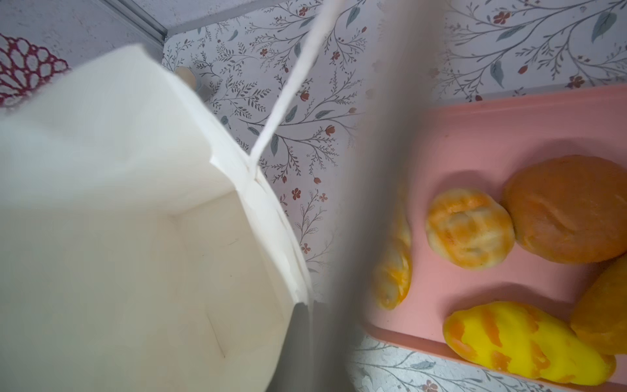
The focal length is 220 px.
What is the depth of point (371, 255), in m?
0.283
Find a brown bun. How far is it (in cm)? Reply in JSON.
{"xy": [570, 210], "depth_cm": 18.8}
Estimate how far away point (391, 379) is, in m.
0.267
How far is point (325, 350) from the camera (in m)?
0.069
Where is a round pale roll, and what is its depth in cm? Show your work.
Location: (469, 230)
Opposite edges: (450, 261), (489, 196)
Size in the image = √((489 - 450)² + (261 - 196)²) = 76 px
Physical size ≈ 7.3 cm
Depth = focal length · physical size / size in the image = 220 · 7.3 / 76 = 21.1 cm
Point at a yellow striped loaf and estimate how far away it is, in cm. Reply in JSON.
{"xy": [526, 346], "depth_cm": 19.4}
